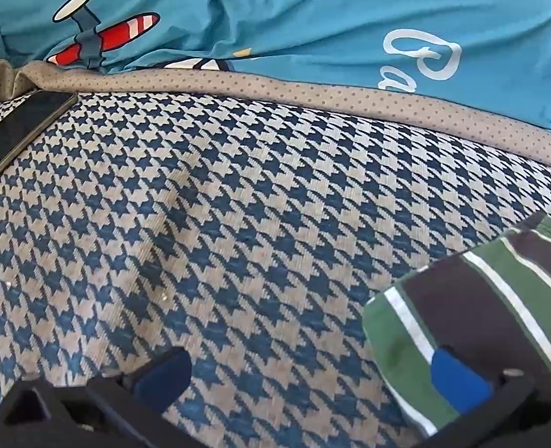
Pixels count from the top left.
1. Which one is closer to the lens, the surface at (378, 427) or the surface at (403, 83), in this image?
Should be the surface at (378, 427).
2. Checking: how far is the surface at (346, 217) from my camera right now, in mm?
Estimated at 243 mm.
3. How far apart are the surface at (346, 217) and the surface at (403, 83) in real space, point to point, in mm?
Around 168 mm, point to point.
